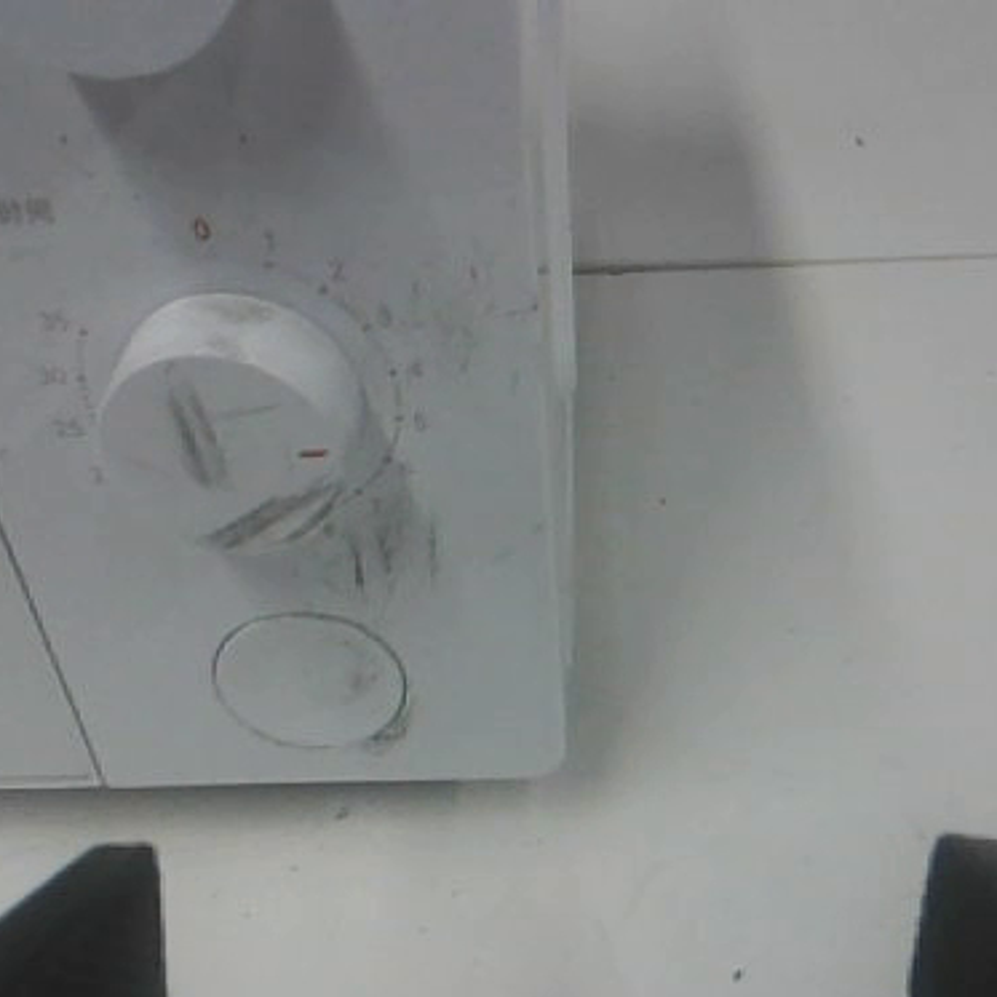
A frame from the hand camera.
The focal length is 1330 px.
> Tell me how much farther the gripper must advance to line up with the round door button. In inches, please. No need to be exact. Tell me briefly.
Estimated 5 inches.
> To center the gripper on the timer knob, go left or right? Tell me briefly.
Left, that's it.
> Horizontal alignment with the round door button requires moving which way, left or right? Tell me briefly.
Left, no doubt.
